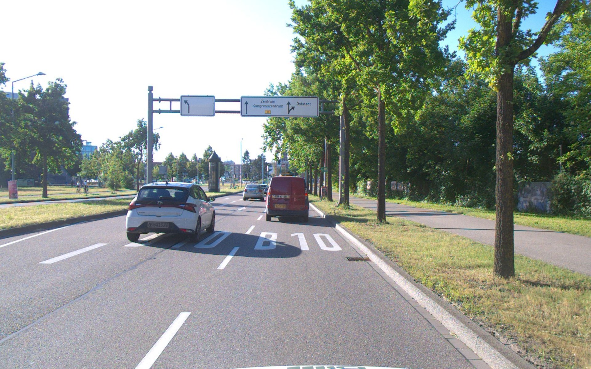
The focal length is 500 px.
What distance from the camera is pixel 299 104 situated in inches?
1256

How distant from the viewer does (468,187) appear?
35.2 metres

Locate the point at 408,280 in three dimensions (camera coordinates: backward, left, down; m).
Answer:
(-7.61, -1.65, 1.45)

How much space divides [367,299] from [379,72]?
9.82m

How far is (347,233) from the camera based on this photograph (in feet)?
49.7

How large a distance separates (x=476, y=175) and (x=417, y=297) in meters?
30.1

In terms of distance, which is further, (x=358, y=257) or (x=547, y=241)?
(x=547, y=241)

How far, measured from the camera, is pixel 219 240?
1261 centimetres

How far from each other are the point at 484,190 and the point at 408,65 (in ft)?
66.7

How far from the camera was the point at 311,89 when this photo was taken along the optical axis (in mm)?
36255

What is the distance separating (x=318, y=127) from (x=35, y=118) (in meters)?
29.7

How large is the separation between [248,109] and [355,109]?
23.9 feet

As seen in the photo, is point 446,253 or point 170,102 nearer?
point 446,253

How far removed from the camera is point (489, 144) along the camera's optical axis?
1169 inches

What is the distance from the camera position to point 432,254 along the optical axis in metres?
9.68

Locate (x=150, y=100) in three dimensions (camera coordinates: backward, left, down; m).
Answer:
(-31.69, 9.55, -4.95)

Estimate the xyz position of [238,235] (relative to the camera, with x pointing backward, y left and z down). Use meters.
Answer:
(-14.11, 1.76, 1.45)

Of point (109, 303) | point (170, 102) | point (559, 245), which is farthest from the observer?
point (170, 102)

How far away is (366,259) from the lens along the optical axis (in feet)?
32.8

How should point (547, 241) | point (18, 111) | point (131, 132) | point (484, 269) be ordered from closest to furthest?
point (484, 269) < point (547, 241) < point (18, 111) < point (131, 132)

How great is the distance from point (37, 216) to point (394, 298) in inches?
526

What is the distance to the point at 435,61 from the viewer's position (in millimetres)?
14063

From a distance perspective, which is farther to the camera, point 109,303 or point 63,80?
point 63,80
